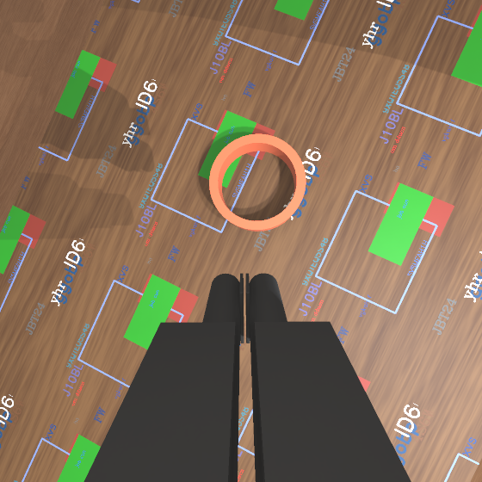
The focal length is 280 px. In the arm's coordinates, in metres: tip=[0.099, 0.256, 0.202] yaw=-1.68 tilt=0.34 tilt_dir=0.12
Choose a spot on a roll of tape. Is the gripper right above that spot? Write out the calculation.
Roll of tape: pixel (250, 146)
Spot straight below the gripper: (257, 269)
Gap right in the image: about -0.004 m
Gap up in the image: about 0.123 m
Image right, in the arm's axes = (cos(yaw), sin(yaw)) = (cos(-1.68), sin(-1.68)) = (-0.109, -0.994)
Image up, in the arm's axes = (-sin(yaw), cos(yaw)) = (0.994, -0.109)
Move = gap right * image right + gap up * image up = -0.004 * (-0.109, -0.994) + 0.123 * (0.994, -0.109) = (0.123, -0.009) m
Goal = tip + move = (0.099, 0.256) + (0.123, -0.009) = (0.222, 0.247) m
Distance to move = sqrt(0.123^2 + (-0.009)^2) = 0.123 m
Lined up (within 0.02 m)? 0.123 >= 0.02, so no
